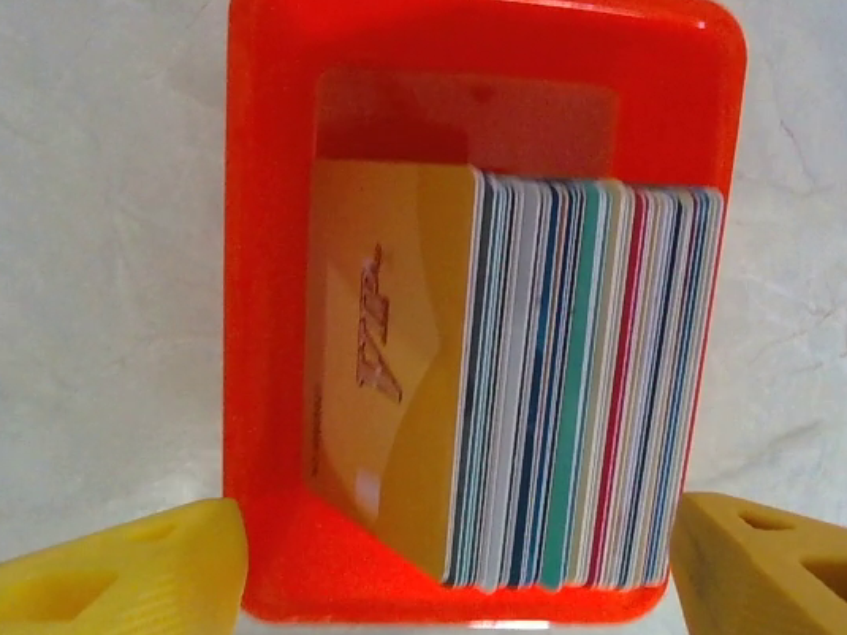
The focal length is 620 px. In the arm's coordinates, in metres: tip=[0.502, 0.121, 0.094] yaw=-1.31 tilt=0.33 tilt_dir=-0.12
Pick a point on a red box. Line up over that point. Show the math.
Red box: pixel (364, 57)
Spot straight below the gripper: (437, 454)
Gap right in the image ≈ -0.012 m
Gap up in the image ≈ 0.082 m
Image right, in the arm's axes = (cos(yaw), sin(yaw)) = (cos(-1.31), sin(-1.31)) = (0.258, -0.966)
Image up, in the arm's axes = (-sin(yaw), cos(yaw)) = (0.966, 0.258)
Move = gap right × image right + gap up × image up = -0.012 × (0.258, -0.966) + 0.082 × (0.966, 0.258) = (0.076, 0.033) m
Goal = tip + move = (0.502, 0.121) + (0.076, 0.033) = (0.578, 0.154) m
Distance to move = √(0.076² + 0.033²) = 0.083 m
Lined up already (within 0.02 m)? 0.083 ≥ 0.02, so no
